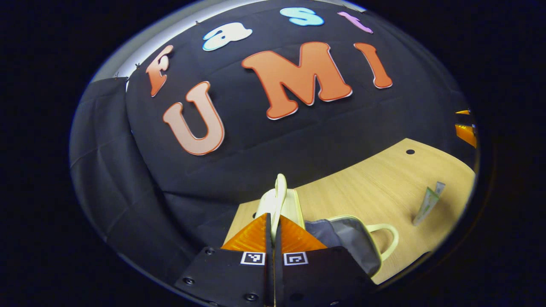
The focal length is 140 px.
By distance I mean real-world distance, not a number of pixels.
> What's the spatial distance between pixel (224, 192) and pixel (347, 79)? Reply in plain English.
It's about 84.2 cm.
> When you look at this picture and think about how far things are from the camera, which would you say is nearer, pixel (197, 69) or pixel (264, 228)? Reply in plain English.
Pixel (264, 228) is closer.
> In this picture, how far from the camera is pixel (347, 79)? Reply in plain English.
Somewhere near 41.2 cm.
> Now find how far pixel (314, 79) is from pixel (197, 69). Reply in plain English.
~49.1 cm
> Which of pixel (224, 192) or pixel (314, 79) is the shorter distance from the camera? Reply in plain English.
Looks like pixel (314, 79).
